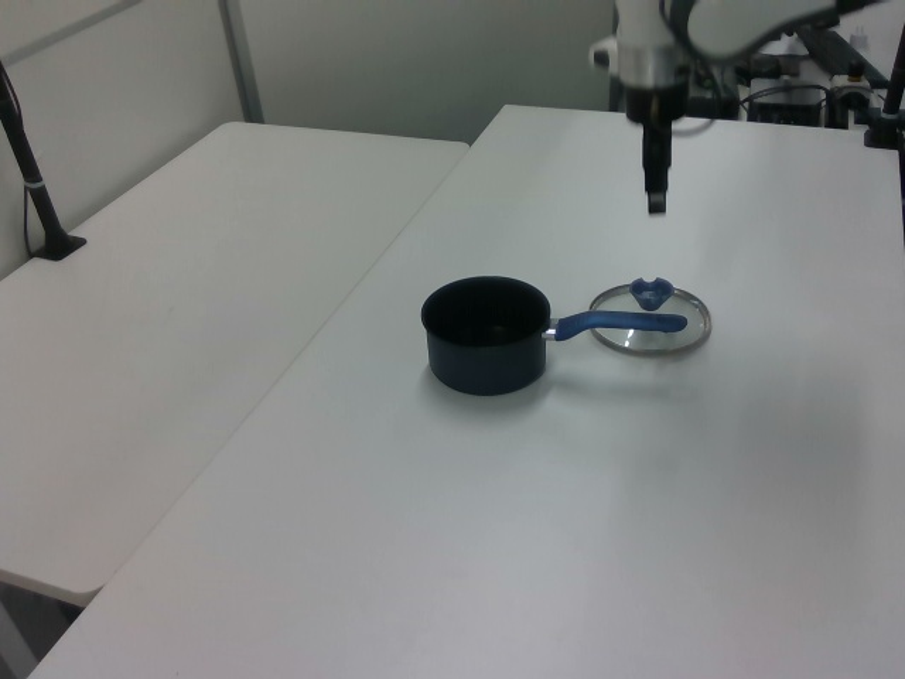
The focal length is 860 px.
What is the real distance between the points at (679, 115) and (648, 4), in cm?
14.5
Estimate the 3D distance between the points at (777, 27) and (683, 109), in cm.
19.8
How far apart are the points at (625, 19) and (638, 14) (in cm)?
2.1
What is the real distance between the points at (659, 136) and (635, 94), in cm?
5.9
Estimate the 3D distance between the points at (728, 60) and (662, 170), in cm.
18.0
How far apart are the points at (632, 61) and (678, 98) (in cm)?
7.3
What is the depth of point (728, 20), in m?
0.831
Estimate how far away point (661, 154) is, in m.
1.017
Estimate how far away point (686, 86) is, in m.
1.015
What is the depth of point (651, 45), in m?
0.964
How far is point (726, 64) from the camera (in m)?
0.879
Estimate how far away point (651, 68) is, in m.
0.978
